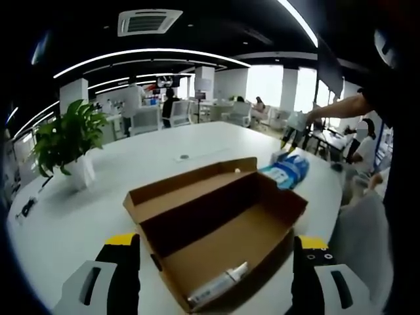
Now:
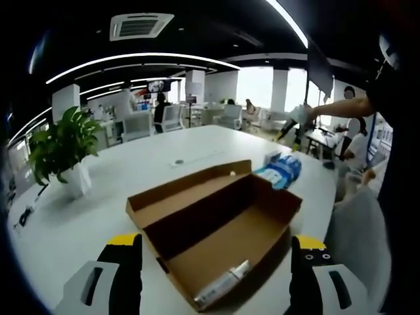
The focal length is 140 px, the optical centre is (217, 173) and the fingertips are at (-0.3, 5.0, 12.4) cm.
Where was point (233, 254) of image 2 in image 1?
[233, 254]
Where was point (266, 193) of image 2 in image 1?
[271, 192]
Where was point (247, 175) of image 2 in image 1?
[252, 173]
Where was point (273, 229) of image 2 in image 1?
[277, 230]
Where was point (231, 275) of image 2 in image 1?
[227, 277]
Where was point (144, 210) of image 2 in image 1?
[145, 204]
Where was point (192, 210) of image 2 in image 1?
[193, 206]
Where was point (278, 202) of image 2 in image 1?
[283, 202]
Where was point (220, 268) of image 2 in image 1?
[218, 268]
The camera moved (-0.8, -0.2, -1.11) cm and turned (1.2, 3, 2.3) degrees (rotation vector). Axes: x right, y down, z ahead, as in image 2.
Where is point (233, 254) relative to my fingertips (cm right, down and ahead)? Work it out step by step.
Match in image 1: (233, 254)
Lens distortion: too large to triangulate
Estimated depth ~ 24.8 cm
Right of the camera ~ 3.4 cm
Down from the camera ~ 16.6 cm
From the fingertips = (right, down, depth) - fingertips = (3.4, 16.6, 24.8) - (-0.3, 5.0, 12.4) = (3.7, 11.6, 12.4) cm
If I closed now, would that point be between the fingertips? no
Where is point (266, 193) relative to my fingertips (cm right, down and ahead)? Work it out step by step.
Match in image 1: (271, 192)
Lens distortion: small
With the camera's turn undone = (271, 192) rotated by (-1.2, -3, -2.3) degrees = (264, 193)
Parallax in x = 264 - 266 = -2 px, too small to triangulate
Estimated depth ~ 34.0 cm
Right of the camera ~ 12.7 cm
Down from the camera ~ 5.1 cm
From the fingertips = (right, down, depth) - fingertips = (12.7, 5.1, 34.0) - (-0.3, 5.0, 12.4) = (13.0, 0.1, 21.6) cm
If I closed now, would that point be between the fingertips? no
